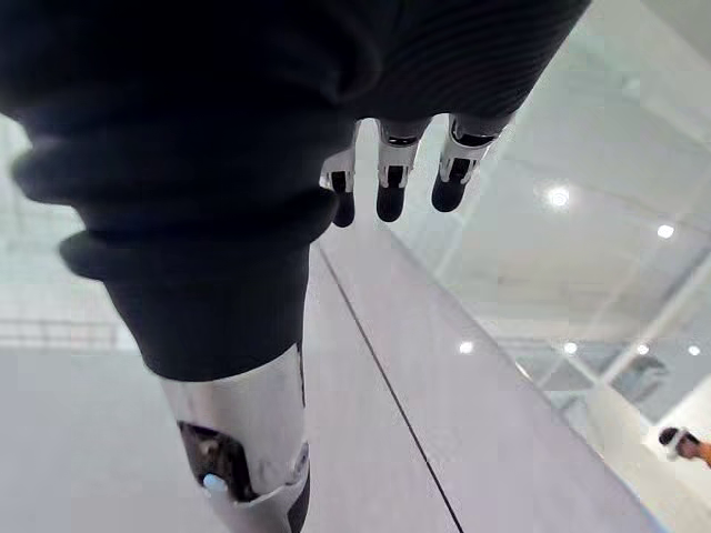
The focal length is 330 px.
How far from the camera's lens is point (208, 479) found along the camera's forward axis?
0.107 metres

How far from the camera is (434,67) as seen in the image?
7.5 centimetres

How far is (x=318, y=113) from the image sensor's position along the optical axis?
0.056m

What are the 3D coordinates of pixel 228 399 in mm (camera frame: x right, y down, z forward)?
(-31, 32, 89)

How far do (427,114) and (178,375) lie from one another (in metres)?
0.091

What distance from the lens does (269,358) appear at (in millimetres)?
85

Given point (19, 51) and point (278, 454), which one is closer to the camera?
point (19, 51)

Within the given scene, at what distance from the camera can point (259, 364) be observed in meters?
0.085

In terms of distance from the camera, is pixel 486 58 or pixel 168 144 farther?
pixel 486 58

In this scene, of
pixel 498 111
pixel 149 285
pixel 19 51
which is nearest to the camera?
pixel 19 51

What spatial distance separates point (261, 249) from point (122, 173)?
23 mm

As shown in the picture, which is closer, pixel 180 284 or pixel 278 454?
pixel 180 284

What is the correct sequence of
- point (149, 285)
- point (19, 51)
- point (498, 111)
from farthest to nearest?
1. point (498, 111)
2. point (149, 285)
3. point (19, 51)

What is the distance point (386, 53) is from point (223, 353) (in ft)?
0.237

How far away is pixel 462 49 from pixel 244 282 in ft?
0.225

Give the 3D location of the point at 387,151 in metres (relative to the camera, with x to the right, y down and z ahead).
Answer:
(0.020, -0.063, 0.165)

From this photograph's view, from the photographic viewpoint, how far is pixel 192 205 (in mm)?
54

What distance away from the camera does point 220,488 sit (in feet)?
0.353

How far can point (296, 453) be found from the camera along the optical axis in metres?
0.118

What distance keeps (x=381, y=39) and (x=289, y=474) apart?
0.426 feet

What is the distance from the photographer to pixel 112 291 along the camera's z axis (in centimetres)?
6.4

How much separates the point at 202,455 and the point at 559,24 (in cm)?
14.6

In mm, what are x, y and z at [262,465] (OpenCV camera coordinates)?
(-26, 59, 106)
